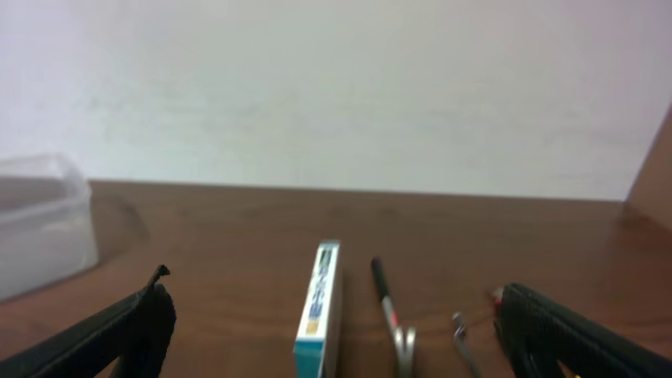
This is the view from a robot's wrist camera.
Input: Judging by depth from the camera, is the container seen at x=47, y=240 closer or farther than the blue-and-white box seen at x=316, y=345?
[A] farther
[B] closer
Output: A
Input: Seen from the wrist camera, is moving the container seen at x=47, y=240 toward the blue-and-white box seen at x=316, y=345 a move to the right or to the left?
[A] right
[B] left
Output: A
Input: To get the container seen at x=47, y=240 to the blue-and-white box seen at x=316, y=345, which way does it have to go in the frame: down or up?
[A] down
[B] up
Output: A
